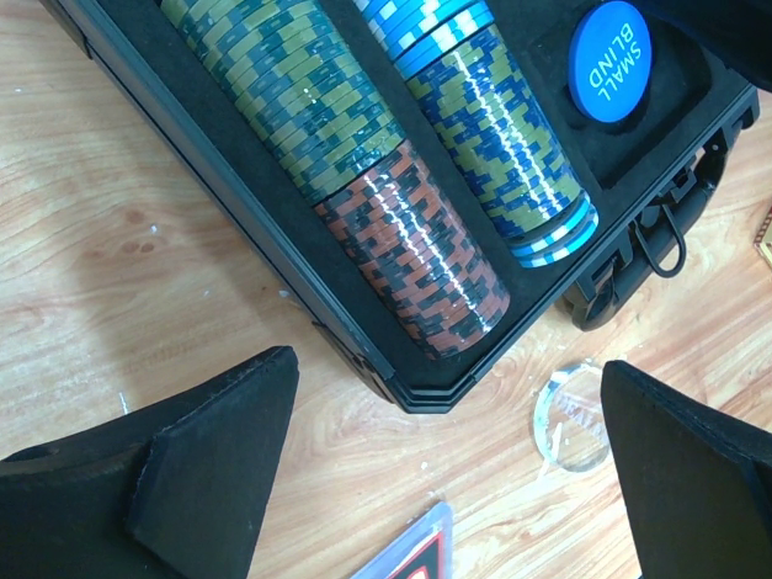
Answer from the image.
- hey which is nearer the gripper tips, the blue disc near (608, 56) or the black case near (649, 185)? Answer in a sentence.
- Pretty sure it's the black case.
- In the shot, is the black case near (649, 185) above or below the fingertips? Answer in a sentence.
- The black case near (649, 185) appears above the fingertips in the shot.
